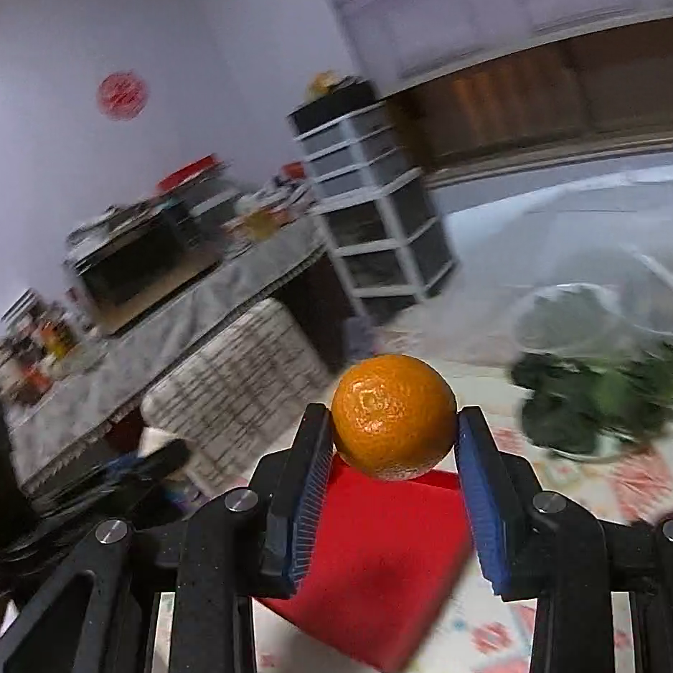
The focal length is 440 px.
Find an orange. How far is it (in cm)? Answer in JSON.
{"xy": [394, 410], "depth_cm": 10.8}
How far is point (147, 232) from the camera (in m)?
1.354
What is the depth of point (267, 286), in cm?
166.1
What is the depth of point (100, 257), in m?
1.220
